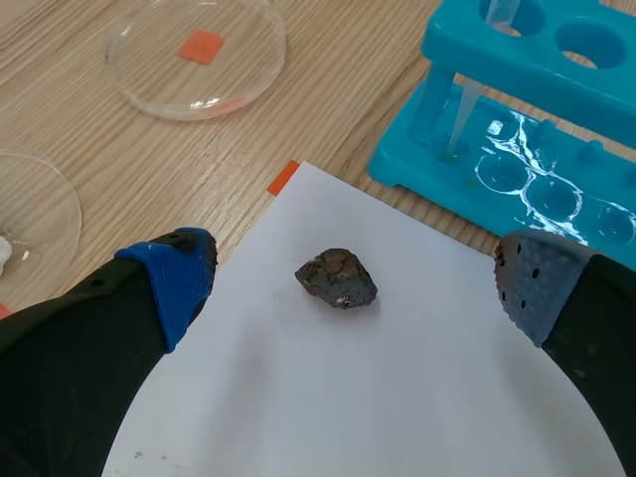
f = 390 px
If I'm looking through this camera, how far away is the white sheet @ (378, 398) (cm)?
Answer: It's about 13.4 cm away.
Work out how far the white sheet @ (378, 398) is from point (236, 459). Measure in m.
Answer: approx 0.051 m
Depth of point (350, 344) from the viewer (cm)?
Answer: That's 14.2 cm.
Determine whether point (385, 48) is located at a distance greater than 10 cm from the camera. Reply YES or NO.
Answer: YES
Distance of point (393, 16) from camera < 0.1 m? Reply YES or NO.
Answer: NO
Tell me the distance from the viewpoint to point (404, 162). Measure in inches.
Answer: Close to 6.1 in.
